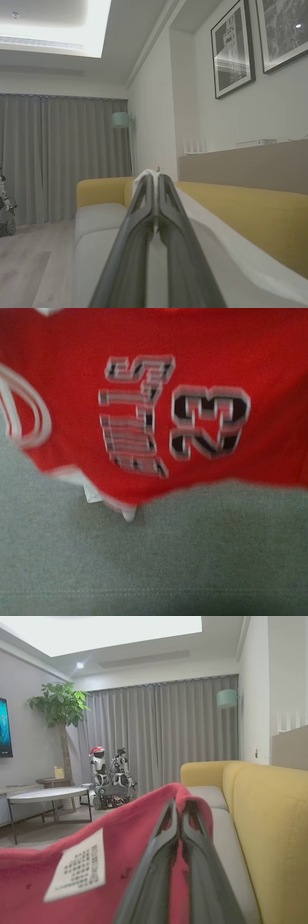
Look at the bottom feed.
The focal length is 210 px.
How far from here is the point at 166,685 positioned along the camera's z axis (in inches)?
152.10

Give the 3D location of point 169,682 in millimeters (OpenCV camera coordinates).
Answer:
(290, -1535, 3806)

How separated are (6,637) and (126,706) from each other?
6.109 ft

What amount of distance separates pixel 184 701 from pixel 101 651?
1476 mm

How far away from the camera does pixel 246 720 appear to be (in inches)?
108.65

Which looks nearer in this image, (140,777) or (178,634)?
(178,634)

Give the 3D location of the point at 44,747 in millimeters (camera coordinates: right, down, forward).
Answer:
(-1690, -333, 3501)

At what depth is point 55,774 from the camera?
3248mm

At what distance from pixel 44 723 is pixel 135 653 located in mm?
1793

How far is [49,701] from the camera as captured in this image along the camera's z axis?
341.6cm

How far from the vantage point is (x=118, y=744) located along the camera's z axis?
4152 millimetres

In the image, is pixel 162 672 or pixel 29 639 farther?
pixel 162 672

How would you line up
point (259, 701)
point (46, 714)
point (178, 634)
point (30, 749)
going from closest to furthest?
point (259, 701), point (178, 634), point (30, 749), point (46, 714)

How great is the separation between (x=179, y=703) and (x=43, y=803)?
264.4cm

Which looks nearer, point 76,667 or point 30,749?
point 30,749

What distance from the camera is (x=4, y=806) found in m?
2.447

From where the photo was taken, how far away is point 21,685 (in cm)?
319.8

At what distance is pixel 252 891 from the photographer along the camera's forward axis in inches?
24.49

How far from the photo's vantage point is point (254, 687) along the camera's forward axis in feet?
7.375

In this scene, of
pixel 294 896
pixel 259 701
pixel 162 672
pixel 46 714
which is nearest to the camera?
pixel 294 896

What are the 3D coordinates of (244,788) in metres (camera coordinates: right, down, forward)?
(0.457, 0.092, 1.023)

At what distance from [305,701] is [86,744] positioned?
3.729 m

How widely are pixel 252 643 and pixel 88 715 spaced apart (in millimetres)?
3084
